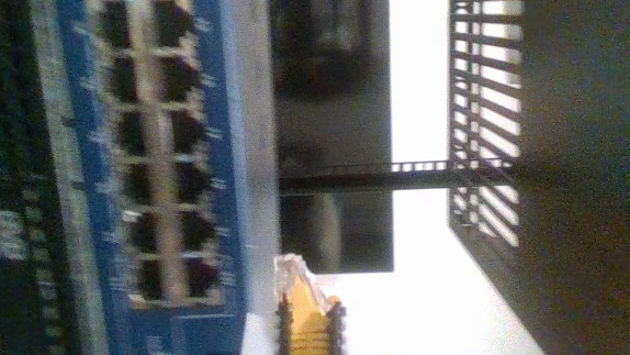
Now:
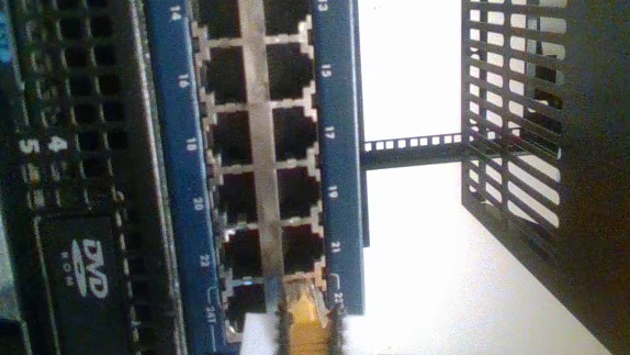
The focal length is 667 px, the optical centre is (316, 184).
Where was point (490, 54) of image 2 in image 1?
[473, 84]
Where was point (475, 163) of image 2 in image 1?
[460, 190]
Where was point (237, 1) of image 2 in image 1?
[132, 19]
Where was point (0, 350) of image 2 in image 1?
out of view
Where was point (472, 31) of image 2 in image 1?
[458, 61]
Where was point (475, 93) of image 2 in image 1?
[462, 122]
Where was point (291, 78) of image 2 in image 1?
[179, 84]
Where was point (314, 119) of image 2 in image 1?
[199, 119]
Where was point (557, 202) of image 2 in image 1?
[517, 223]
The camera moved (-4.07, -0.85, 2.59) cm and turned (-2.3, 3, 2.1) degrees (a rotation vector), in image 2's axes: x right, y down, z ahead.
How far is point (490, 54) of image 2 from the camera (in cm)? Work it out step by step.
Same point in image 1: (473, 84)
Lens distortion: small
With the camera's turn undone = (473, 84) rotated by (2.3, -3, -2.1) degrees = (433, 53)
Parallax in x = 433 - 490 = -57 px
Pixels from centre = 433 - 316 = 117 px
Depth = (focal length * move right - pixels from centre * move ahead) / parallax = (667 * (-4.07) - 117 * 2.59) / (-57) = (-2714.69 - 303.03) / (-57) = -3017.72 / (-57) = 52.9 cm
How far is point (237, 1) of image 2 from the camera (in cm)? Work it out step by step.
Same point in image 1: (132, 19)
Lens distortion: small
With the camera's turn undone = (132, 19) rotated by (2.3, -3, -2.1) degrees = (85, -5)
Parallax in x = 85 - 237 = -152 px
Pixels from centre = 85 - 316 = -231 px
Depth = (focal length * move right - pixels from centre * move ahead) / parallax = (667 * (-4.07) - (-231) * 2.59) / (-152) = (-2714.69 - (-598.29)) / (-152) = -2116.4 / (-152) = 13.9 cm
